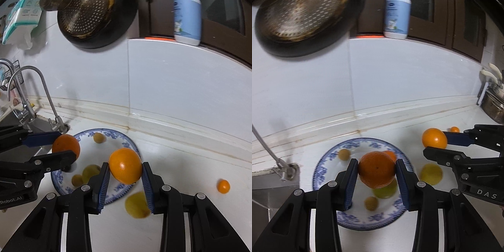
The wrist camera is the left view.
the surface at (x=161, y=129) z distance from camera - 30.9 centimeters
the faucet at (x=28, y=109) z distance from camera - 42.7 centimeters
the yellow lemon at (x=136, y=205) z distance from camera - 15.5 centimeters
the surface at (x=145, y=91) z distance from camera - 27.8 centimeters
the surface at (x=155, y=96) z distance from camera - 27.4 centimeters
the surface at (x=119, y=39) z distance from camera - 21.5 centimeters
